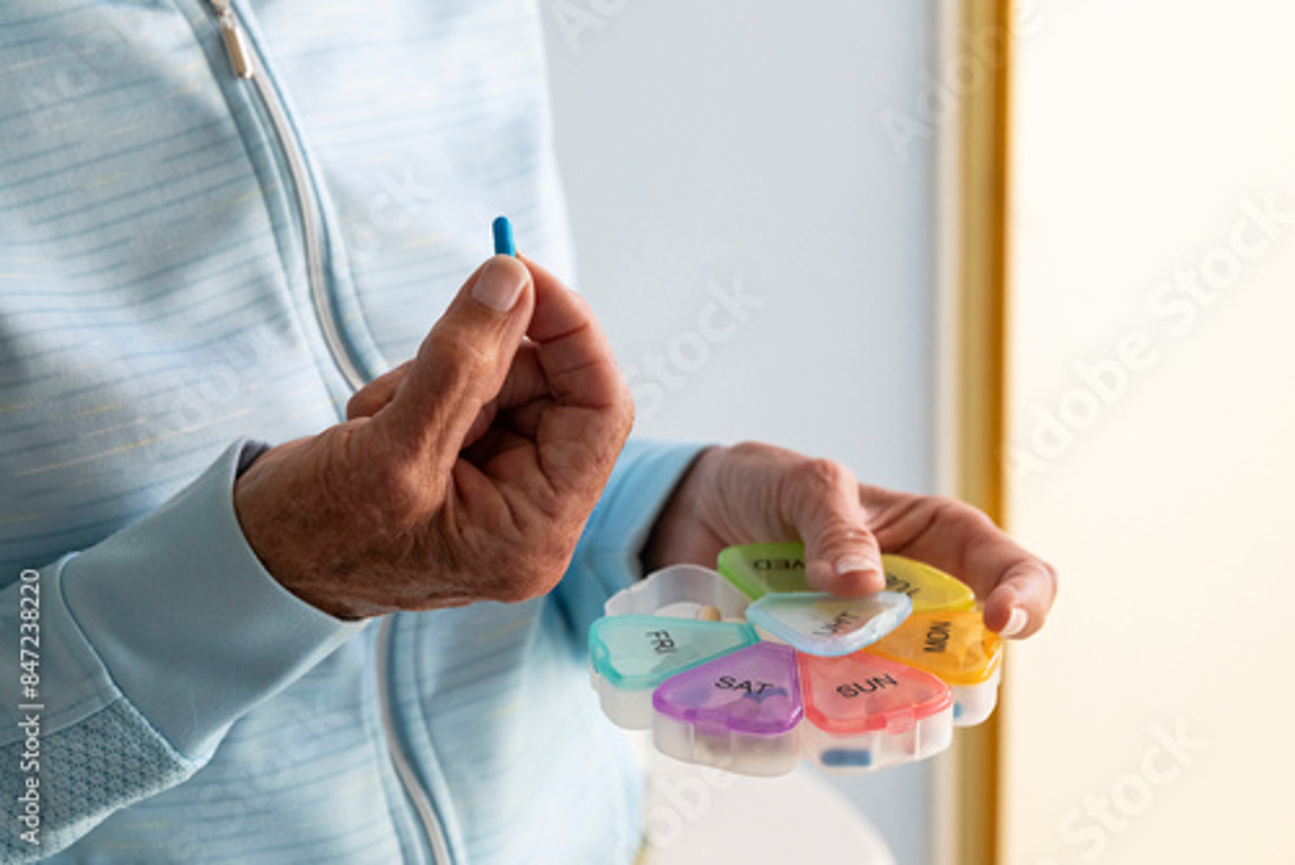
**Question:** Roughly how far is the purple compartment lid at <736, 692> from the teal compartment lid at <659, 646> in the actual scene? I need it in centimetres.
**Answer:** 3.1 centimetres.

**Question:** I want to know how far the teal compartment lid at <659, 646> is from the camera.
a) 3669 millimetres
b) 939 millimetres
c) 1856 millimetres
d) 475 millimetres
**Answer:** d) 475 millimetres

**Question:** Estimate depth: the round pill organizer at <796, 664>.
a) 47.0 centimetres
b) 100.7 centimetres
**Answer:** a) 47.0 centimetres

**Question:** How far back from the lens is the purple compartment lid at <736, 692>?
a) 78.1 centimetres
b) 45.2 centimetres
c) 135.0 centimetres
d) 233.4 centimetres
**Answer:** b) 45.2 centimetres

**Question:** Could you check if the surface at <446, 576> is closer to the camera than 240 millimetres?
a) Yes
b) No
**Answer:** b) No

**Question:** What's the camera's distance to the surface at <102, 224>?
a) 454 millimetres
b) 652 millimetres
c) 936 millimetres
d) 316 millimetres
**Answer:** a) 454 millimetres

